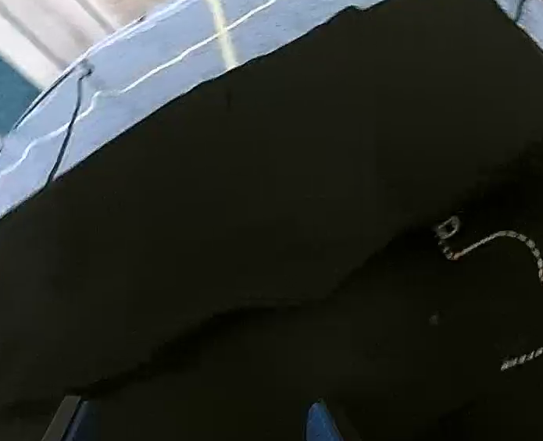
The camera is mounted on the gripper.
Looking at the point at <130, 378> and the point at <266, 414>, the one further back is the point at <130, 378>.
The camera's distance to the point at <344, 205> comes out to 6.1 inches.
In this image, the depth of the point at <112, 133> is roughly 13.0 inches.
Of the two, the point at <461, 283> and the point at <8, 240>, the one nearest the camera is the point at <461, 283>.
The distance from the camera to the point at <348, 294> is 5.5 inches.
